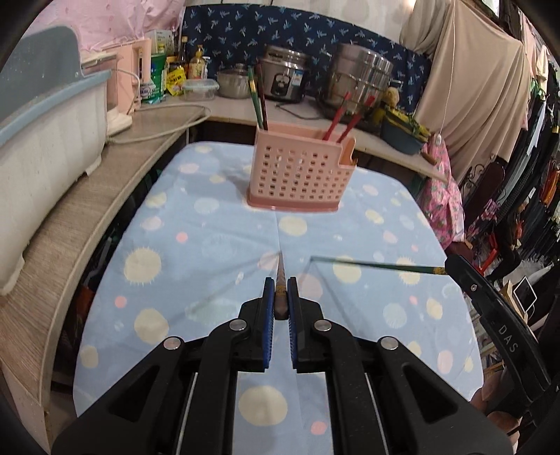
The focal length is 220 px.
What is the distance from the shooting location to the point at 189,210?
1.163 ft

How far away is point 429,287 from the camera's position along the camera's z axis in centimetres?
33.8

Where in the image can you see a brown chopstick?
[280, 280]

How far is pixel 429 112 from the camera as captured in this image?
91.5cm

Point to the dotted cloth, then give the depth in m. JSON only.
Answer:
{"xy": [210, 245], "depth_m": 0.315}

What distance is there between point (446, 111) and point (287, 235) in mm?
1340

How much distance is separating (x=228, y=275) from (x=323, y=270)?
0.475ft

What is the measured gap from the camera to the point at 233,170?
46.3 centimetres

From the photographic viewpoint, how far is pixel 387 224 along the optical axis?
1.462ft

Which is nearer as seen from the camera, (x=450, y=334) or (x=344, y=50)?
(x=450, y=334)

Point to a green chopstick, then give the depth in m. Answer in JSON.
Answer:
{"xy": [377, 264], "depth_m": 0.354}

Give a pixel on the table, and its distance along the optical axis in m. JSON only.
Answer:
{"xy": [210, 224], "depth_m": 0.343}

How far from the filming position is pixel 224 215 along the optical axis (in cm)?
36.4

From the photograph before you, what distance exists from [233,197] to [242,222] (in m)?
0.07

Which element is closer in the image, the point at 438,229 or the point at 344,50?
the point at 344,50

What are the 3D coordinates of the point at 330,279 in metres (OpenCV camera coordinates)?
(0.076, 0.081, 0.317)

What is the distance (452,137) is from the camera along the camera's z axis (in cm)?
98.0

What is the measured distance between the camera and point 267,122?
1.107ft

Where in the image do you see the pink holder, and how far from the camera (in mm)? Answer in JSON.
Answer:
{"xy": [297, 172], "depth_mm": 350}

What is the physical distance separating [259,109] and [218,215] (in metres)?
0.19

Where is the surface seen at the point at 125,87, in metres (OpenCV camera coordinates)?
(-0.463, -0.416, 0.413)

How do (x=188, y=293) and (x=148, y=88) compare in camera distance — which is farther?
(x=148, y=88)
